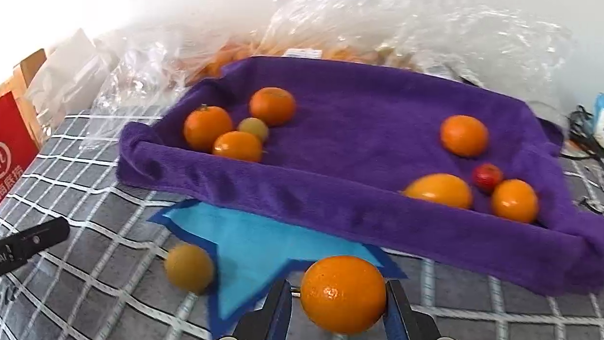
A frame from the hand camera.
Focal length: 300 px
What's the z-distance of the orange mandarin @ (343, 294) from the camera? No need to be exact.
0.10m
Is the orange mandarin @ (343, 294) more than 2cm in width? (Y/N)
Y
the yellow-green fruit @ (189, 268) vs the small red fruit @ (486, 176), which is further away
the small red fruit
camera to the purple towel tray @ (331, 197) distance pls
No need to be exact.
0.17m
